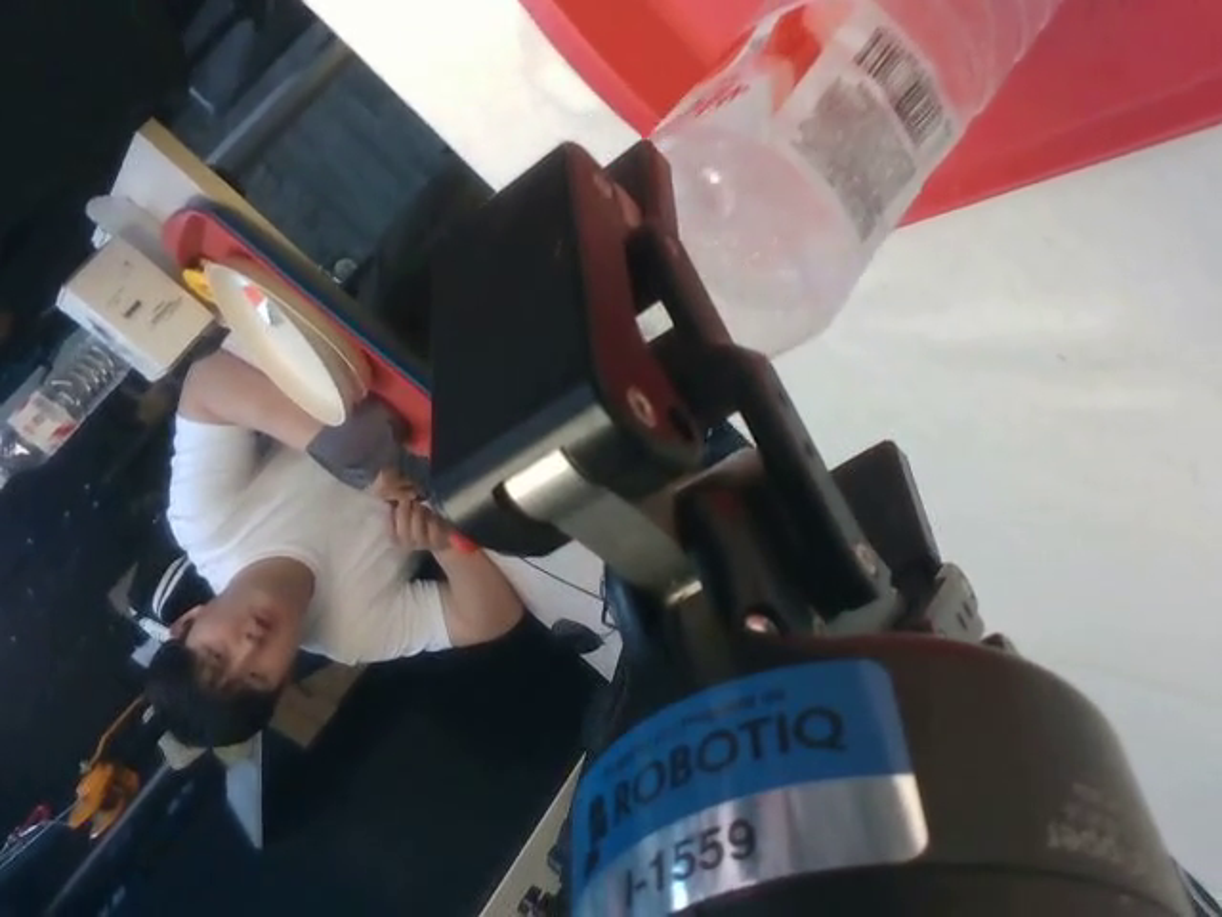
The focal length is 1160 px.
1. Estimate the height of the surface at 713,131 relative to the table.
It's 160 mm up.
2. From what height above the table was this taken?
The camera is at 314 mm.
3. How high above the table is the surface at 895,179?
It's 134 mm up.
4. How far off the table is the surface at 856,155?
Its height is 141 mm.
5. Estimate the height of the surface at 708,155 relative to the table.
It's 166 mm up.
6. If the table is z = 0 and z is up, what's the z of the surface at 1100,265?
It's 0 mm up.
